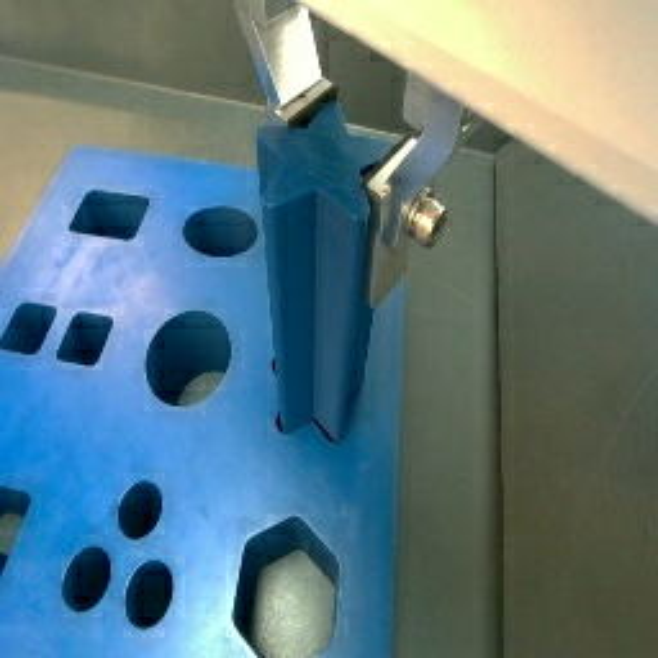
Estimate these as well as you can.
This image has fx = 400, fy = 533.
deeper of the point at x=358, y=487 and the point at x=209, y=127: the point at x=209, y=127
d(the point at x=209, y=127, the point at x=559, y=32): 14.1 inches
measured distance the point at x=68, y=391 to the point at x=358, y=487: 5.8 inches
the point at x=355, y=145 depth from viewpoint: 4.9 inches
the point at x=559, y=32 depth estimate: 2.5 inches
